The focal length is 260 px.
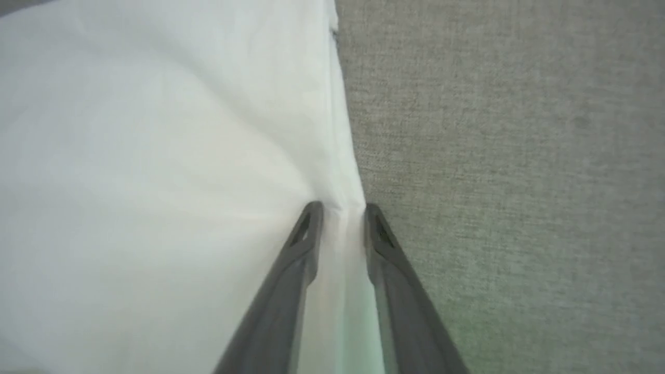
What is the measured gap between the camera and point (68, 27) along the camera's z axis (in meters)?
0.116

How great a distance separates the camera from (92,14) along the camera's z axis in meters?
0.115

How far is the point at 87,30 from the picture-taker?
0.381 feet
